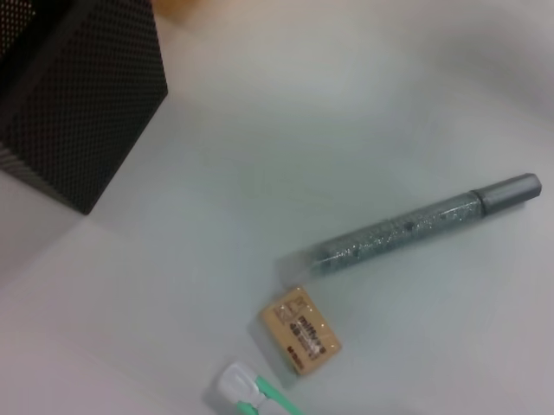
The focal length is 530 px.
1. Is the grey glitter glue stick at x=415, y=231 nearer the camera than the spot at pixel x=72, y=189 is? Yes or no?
No.
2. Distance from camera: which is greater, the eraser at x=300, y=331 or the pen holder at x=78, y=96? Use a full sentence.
In this photo, of the eraser at x=300, y=331 and the pen holder at x=78, y=96, the more distant one is the eraser.
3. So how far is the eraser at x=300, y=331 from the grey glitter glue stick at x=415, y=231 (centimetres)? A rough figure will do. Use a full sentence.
The segment joining the eraser at x=300, y=331 and the grey glitter glue stick at x=415, y=231 has a length of 7 centimeters.
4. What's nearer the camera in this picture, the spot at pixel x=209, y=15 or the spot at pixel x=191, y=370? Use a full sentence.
Looking at the spot at pixel x=209, y=15 and the spot at pixel x=191, y=370, what sits nearer the lens is the spot at pixel x=191, y=370.
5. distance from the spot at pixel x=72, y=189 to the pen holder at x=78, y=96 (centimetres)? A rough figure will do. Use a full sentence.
The spot at pixel x=72, y=189 and the pen holder at x=78, y=96 sit about 5 centimeters from each other.
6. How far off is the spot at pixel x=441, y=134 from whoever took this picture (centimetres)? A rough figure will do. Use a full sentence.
The camera sees the spot at pixel x=441, y=134 at a depth of 26 centimeters.
